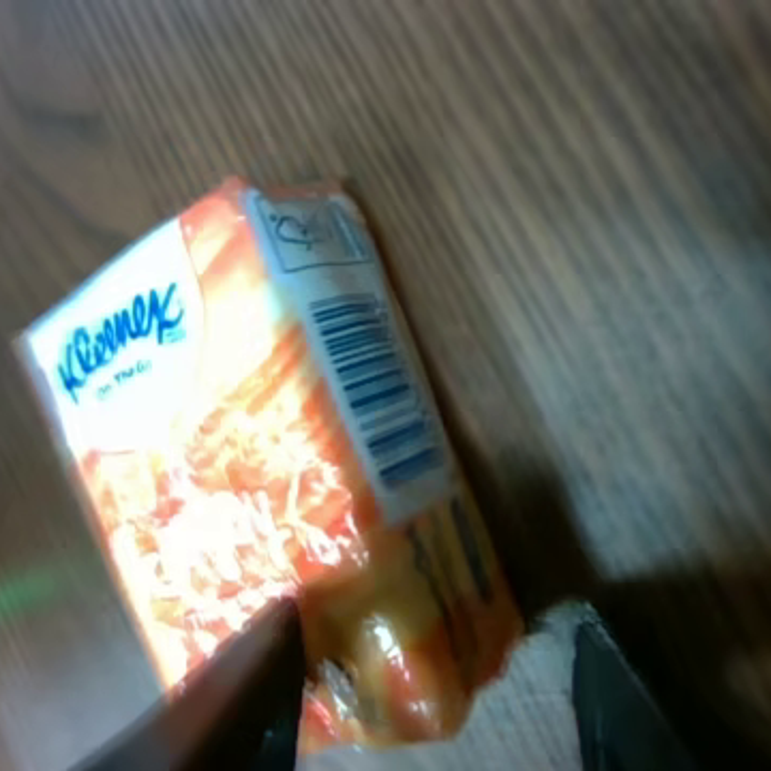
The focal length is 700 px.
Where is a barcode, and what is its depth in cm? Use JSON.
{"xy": [388, 414], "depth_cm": 9.2}
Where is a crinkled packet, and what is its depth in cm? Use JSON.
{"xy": [236, 397], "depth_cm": 9.1}
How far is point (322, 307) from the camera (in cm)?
9.0
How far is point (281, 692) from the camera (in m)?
0.082
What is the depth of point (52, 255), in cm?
14.7
